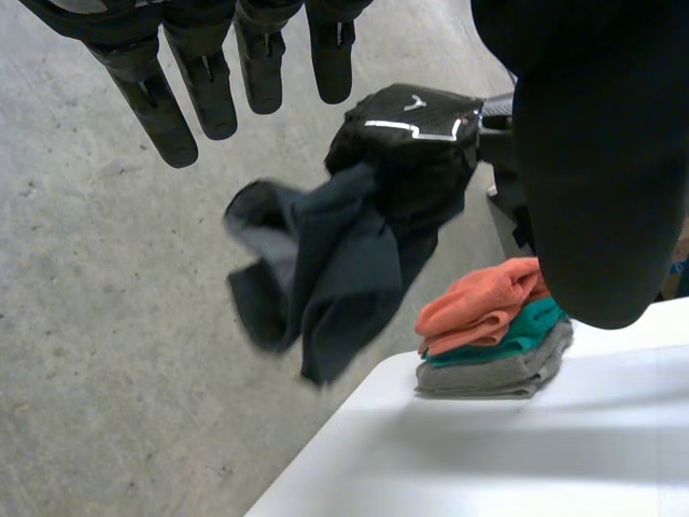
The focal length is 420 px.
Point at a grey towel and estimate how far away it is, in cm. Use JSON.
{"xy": [512, 377], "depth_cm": 56.2}
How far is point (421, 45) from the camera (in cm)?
156.6
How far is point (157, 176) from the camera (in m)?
0.715
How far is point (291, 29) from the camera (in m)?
1.104
